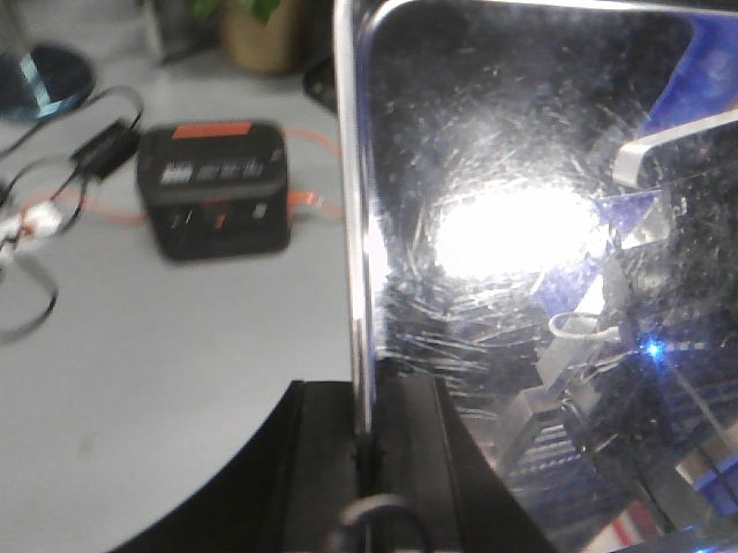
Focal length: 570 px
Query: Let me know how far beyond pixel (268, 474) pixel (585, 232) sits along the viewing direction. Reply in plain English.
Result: Compared with pixel (268, 474), pixel (585, 232) is farther from the lens by 95 mm.
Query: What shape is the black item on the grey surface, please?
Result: It is roughly box-shaped with rounded corners.
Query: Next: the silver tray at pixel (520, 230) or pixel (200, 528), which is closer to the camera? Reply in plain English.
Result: For the silver tray at pixel (520, 230) versus pixel (200, 528), closer to the camera is pixel (200, 528).
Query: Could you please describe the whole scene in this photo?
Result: A dark gripper is at the bottom of the view, at the edge of a shiny, scratched metal object that fills much of the right side and reflects a bright light. To the left is a grey surface with a blurry black and orange-red box and some cables. Part of a potted plant can be seen at the top.
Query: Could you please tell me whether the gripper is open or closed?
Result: Closed on the metal rim
